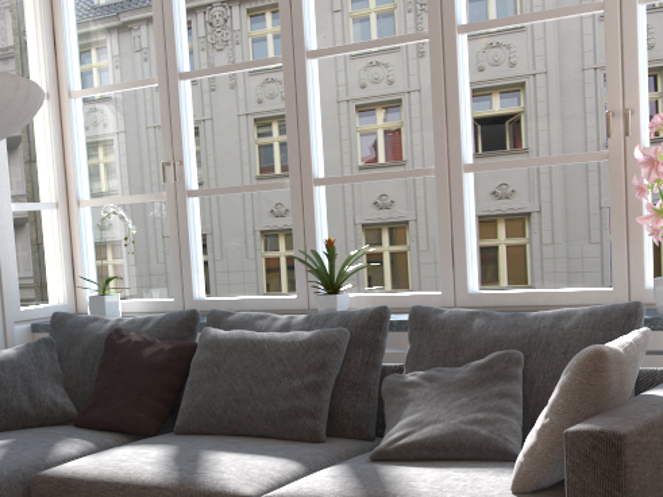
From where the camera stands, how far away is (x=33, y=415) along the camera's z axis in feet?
15.6

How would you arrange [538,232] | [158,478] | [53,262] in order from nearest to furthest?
[158,478] < [53,262] < [538,232]

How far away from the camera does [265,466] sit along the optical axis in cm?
380

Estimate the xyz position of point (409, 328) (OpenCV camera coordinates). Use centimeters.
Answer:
(28, 29, 427)

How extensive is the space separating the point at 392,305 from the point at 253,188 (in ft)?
2.80

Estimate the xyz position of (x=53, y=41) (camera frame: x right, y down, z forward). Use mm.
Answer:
(-1363, -1013, 5861)

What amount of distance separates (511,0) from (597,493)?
2372 inches

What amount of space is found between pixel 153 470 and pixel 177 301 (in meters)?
1.78

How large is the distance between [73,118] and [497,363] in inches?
854

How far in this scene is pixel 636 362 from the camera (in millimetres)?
3405

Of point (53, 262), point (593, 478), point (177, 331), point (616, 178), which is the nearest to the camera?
point (593, 478)

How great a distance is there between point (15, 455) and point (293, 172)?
1.76 m

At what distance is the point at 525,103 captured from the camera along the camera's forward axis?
2407 inches

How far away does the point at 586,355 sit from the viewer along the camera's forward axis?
10.4ft

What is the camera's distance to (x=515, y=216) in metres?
61.4

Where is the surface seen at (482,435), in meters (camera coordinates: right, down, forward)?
(0.46, 0.57, 3.68)

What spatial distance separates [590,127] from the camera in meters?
59.6

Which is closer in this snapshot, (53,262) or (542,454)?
(542,454)

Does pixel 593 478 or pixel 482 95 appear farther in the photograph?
pixel 482 95

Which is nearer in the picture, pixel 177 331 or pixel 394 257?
pixel 177 331

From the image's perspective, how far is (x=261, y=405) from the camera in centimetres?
426

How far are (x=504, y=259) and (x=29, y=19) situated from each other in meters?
28.9

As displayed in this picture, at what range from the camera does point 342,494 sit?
135 inches
